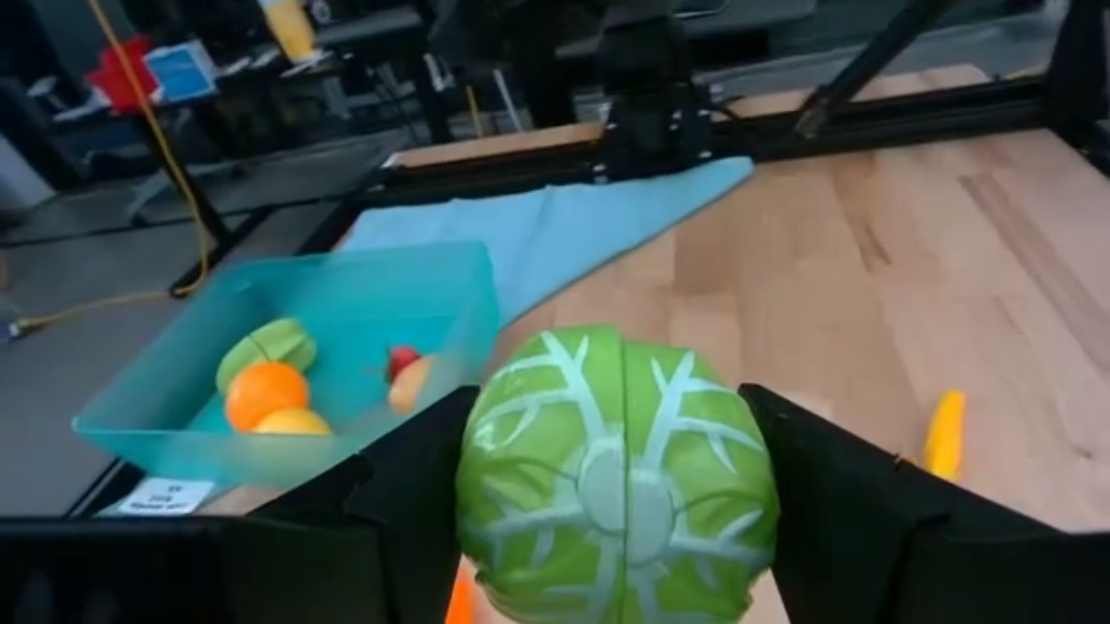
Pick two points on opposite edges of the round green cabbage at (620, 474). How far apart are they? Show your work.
True span ≈ 4.6 cm
Edge pixels: (458, 474), (772, 474)
Span in the image = 772 − 458 = 314 px
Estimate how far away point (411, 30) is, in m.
0.878
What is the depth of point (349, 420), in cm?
40.2
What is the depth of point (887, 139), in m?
0.520
